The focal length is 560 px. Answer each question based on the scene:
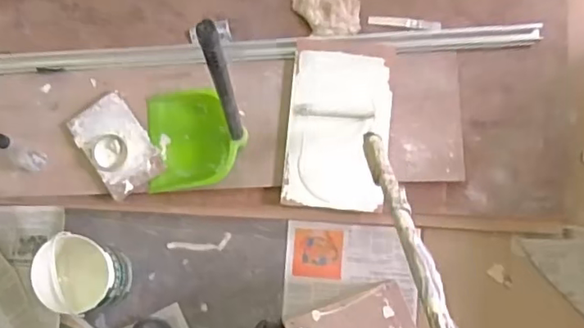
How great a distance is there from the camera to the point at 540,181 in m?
1.372

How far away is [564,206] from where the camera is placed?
1375 mm

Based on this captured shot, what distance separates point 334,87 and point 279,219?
1.102 ft

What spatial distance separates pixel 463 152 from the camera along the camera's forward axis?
138.0 centimetres

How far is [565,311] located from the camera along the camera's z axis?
136.3 centimetres

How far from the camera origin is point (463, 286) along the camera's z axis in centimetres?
135.6

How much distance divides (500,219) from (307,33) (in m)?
0.642

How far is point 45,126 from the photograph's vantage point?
1.359 m

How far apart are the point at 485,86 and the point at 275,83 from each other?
1.625ft

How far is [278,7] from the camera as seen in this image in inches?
57.40

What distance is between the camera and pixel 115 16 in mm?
1474

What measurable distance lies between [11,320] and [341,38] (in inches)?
42.80

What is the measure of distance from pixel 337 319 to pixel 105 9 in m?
0.997

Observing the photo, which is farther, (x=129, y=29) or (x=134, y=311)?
(x=129, y=29)

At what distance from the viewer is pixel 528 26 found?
1.432 meters

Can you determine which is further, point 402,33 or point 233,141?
point 402,33

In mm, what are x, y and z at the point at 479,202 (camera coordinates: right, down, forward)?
(438, 98, 1384)

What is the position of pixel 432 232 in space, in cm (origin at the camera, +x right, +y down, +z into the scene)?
(32.5, 16.7, 135.5)

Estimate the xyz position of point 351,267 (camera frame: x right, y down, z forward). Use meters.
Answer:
(0.142, 0.256, 1.363)

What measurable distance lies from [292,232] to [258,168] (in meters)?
0.178
